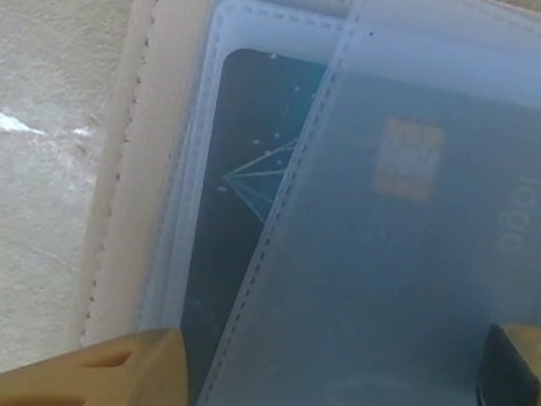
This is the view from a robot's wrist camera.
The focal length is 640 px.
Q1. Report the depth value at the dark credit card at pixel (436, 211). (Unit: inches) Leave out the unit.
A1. 3.5

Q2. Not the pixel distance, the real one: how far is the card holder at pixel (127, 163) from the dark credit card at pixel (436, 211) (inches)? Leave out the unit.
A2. 2.0

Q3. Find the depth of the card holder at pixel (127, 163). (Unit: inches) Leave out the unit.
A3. 4.2

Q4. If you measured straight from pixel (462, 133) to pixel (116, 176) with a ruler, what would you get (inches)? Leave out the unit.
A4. 2.2

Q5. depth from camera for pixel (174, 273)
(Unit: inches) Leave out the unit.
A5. 3.9

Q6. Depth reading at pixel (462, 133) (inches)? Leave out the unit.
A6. 3.4

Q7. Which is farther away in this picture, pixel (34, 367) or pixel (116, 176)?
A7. pixel (116, 176)

